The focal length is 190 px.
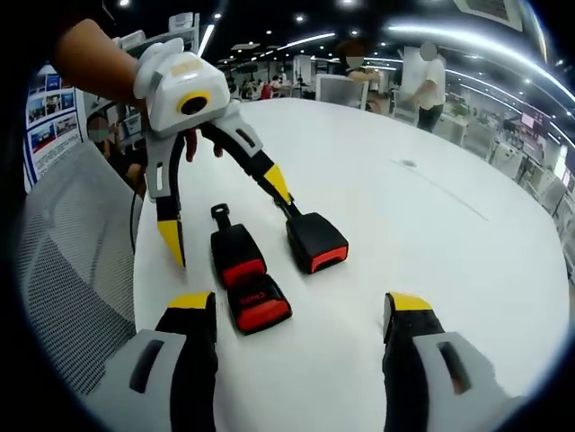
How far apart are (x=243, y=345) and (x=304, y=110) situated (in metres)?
1.138

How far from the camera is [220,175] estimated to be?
39.8 cm

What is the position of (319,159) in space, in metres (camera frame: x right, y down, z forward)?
(0.063, -0.128, 0.440)

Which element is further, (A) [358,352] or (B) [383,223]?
(B) [383,223]

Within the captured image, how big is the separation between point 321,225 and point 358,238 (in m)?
0.059

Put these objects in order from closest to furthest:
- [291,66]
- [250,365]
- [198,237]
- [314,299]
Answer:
[250,365]
[314,299]
[198,237]
[291,66]

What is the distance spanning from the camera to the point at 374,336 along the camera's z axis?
13.8 centimetres

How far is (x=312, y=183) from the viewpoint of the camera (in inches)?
13.88

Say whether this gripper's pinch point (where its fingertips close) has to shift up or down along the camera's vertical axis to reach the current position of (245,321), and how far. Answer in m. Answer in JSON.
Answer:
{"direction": "down", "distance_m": 0.030}

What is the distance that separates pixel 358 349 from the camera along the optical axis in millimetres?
130

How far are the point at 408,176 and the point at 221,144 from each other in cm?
39.2

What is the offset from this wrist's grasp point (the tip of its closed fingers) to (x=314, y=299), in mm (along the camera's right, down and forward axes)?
(18, 24, 51)

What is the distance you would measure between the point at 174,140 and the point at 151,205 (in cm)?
25.7

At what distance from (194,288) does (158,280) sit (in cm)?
5.9

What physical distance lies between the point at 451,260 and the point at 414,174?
0.871ft

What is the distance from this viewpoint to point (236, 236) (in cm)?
20.3

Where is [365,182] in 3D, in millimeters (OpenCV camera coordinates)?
(142, -61, 353)

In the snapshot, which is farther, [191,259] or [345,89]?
[345,89]

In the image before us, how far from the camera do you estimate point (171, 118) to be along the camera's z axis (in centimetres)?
11.0

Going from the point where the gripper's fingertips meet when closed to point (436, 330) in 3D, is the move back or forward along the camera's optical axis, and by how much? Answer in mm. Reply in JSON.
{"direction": "back", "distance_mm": 48}

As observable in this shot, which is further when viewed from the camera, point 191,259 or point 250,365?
point 191,259

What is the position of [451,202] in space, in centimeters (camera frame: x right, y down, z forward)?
(33.2, -2.1, 29.6)

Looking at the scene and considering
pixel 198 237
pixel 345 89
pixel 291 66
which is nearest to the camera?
pixel 198 237

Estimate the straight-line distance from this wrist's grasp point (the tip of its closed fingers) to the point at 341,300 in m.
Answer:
0.071

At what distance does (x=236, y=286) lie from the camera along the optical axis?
0.540 ft

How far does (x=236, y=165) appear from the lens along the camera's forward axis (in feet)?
1.425

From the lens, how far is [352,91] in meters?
1.148
